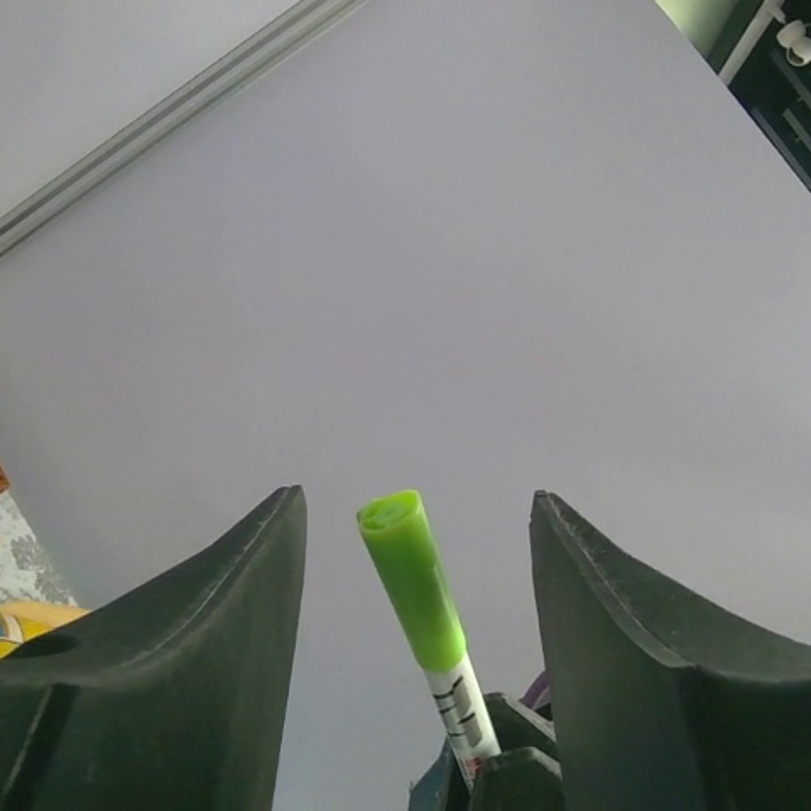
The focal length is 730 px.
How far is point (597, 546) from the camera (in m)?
0.109
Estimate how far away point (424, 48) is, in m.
0.872
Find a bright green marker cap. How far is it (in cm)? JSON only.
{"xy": [396, 533], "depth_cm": 12.7}
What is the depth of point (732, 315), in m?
0.824
